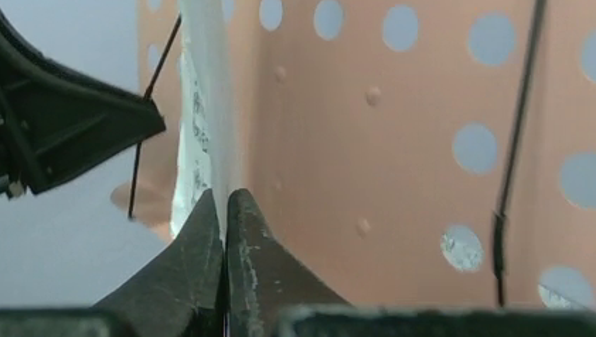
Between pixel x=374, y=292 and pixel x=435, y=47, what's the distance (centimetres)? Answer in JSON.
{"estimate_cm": 12.1}
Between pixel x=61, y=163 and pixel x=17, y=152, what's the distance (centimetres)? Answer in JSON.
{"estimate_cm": 2.7}
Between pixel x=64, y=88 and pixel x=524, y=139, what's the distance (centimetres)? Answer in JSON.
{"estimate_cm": 23.2}
